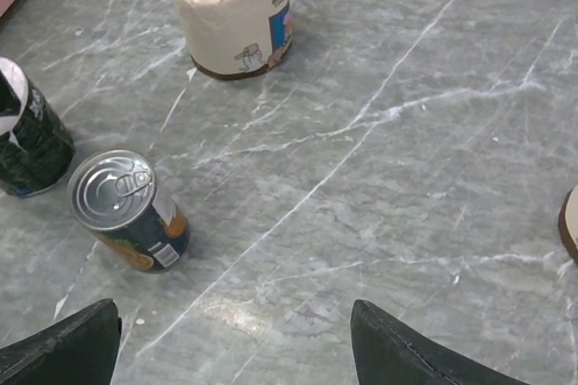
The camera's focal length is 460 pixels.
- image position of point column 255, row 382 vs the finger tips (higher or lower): lower
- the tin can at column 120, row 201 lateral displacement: 9.8 cm to the left
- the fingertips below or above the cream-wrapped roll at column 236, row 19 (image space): below
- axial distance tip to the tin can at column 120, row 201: 18.0 cm
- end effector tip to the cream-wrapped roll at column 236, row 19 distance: 37.7 cm
